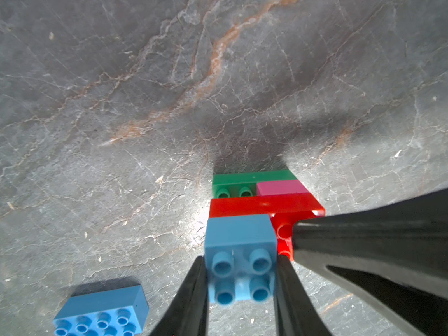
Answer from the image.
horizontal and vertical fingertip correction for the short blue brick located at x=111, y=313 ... left: 108 mm / down: 88 mm
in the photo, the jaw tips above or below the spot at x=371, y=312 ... above
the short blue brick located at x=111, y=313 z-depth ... 158 mm
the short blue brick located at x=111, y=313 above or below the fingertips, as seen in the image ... below
